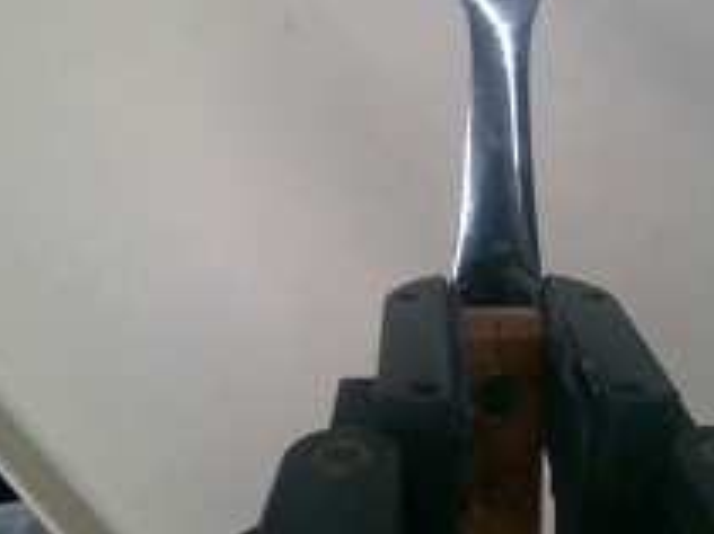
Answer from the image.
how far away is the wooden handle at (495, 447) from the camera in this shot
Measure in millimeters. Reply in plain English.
The wooden handle at (495, 447) appears at a camera distance of 90 millimeters.
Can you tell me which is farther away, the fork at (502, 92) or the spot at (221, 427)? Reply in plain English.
Ranking the fork at (502, 92) and the spot at (221, 427) by depth, the farther comes out as the spot at (221, 427).
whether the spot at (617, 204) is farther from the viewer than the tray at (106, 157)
no
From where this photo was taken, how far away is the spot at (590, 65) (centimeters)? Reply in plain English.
The camera sees the spot at (590, 65) at a depth of 18 centimeters.
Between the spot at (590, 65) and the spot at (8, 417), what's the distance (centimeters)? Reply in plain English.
From the spot at (590, 65) to the spot at (8, 417) it is 19 centimeters.
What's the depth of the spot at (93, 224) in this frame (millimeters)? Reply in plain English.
The depth of the spot at (93, 224) is 220 millimeters.
